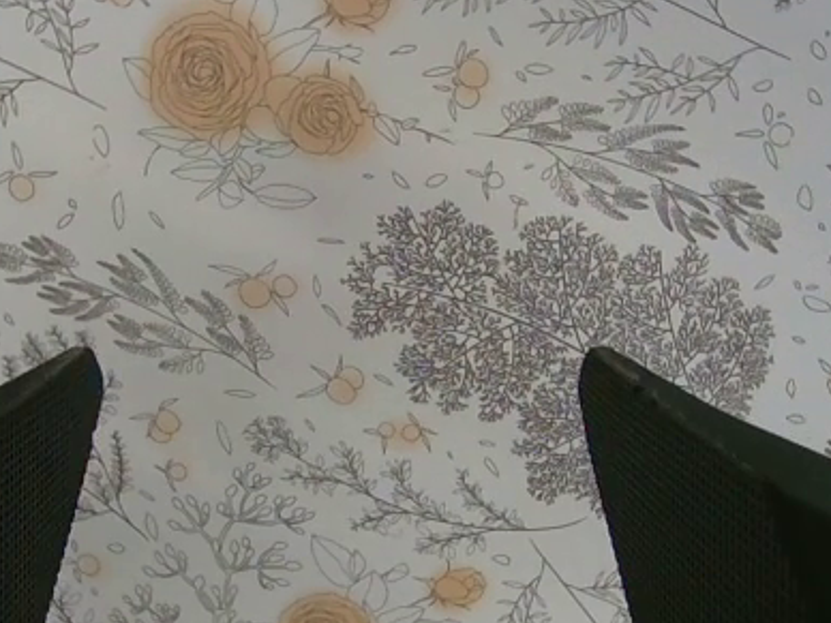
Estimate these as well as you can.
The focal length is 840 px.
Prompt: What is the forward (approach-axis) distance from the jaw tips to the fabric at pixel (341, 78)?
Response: about 14.6 cm

